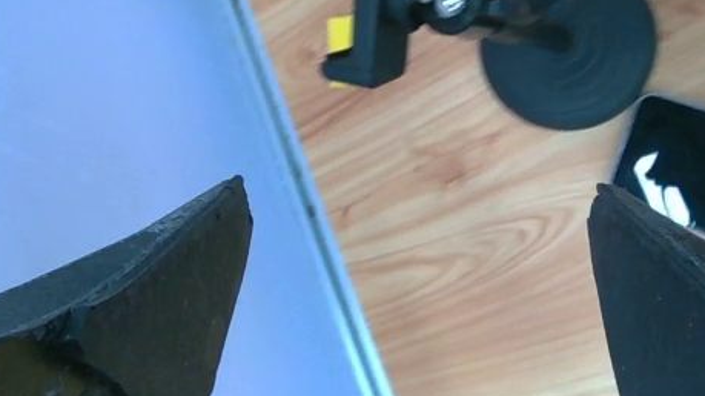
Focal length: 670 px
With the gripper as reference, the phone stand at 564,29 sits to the right.
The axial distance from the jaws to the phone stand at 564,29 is 212 mm.
